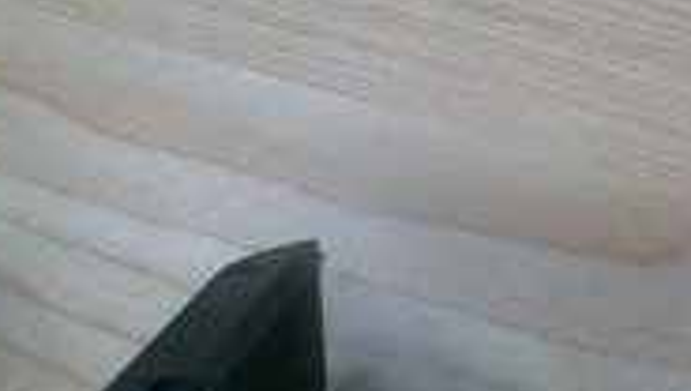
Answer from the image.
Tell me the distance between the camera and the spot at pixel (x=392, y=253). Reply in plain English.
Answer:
Roughly 0.119 m.
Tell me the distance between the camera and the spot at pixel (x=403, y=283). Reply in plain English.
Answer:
Roughly 0.115 m.
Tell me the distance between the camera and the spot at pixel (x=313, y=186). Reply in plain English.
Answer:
Roughly 0.127 m.
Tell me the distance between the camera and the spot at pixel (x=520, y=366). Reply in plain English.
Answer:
Roughly 0.105 m.
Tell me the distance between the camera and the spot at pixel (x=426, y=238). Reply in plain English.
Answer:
Roughly 0.119 m.
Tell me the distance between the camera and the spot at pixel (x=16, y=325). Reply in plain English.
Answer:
Roughly 0.122 m.
